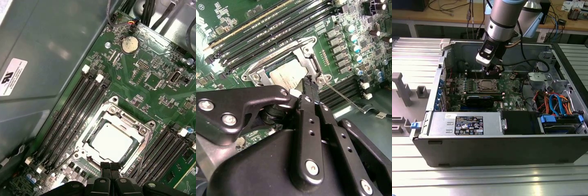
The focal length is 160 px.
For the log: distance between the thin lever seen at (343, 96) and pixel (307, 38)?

3.2 inches or so.

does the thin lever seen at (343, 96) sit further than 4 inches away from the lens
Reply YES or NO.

YES

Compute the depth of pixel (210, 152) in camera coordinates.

2.6 inches.

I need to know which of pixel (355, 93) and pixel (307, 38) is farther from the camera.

Pixel (355, 93), I'd say.

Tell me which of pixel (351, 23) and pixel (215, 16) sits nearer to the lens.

The nearer one is pixel (215, 16).

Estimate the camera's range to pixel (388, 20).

7.5 inches or so.

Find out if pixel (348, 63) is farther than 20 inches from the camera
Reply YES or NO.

NO

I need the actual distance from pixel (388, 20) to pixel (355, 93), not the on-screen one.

They're about 4.0 inches apart.

